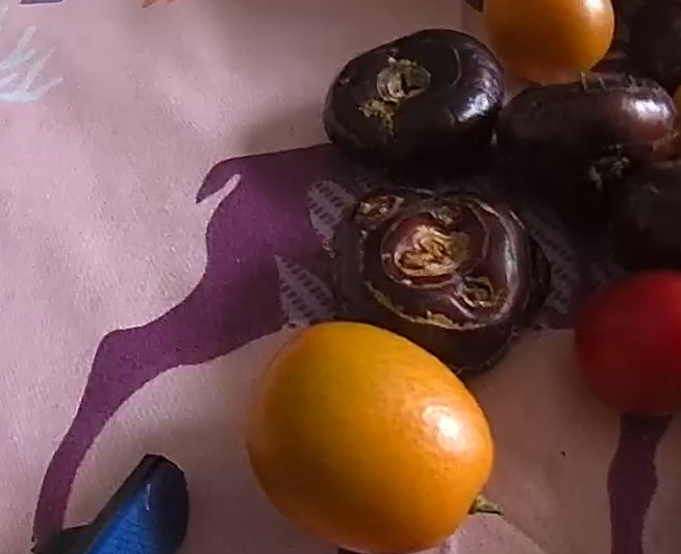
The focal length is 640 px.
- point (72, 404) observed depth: 13 centimetres
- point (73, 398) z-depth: 13 centimetres
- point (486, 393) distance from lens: 12 centimetres
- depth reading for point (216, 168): 16 centimetres
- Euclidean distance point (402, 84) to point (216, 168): 5 centimetres
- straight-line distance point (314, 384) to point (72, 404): 7 centimetres
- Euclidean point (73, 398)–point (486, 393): 9 centimetres
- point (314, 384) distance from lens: 9 centimetres
